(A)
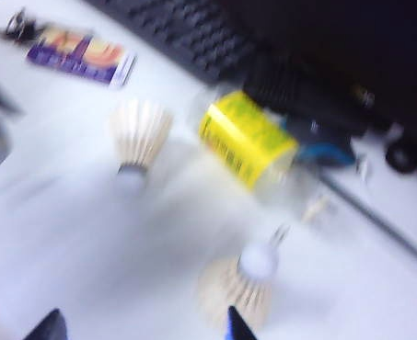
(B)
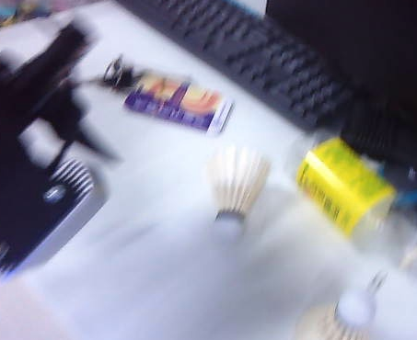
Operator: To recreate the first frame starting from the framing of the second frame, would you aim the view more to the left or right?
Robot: right
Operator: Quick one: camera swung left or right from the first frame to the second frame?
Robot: left
